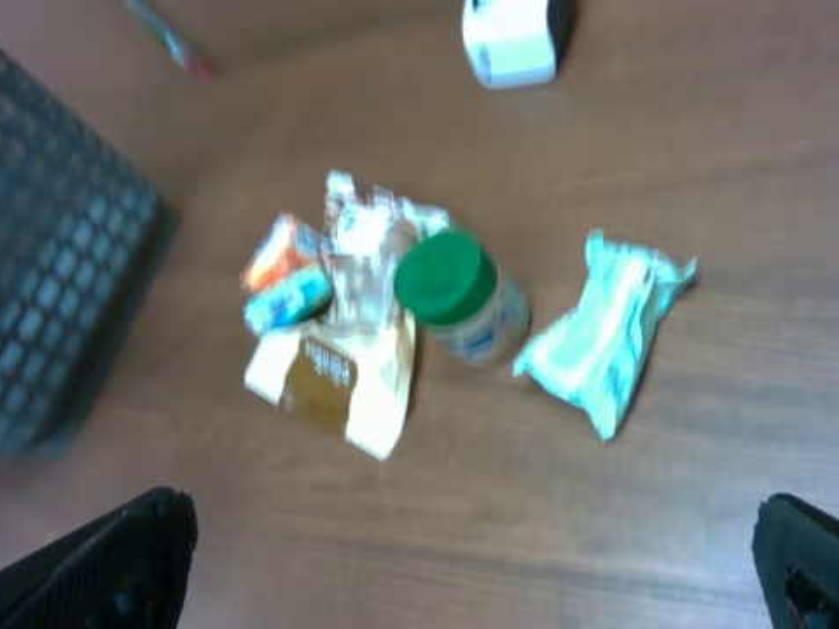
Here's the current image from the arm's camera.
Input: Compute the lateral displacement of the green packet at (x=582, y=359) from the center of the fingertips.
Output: 6 centimeters to the right.
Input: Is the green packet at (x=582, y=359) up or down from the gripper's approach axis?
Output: Down.
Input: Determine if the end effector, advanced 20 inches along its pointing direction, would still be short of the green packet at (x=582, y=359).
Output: No.
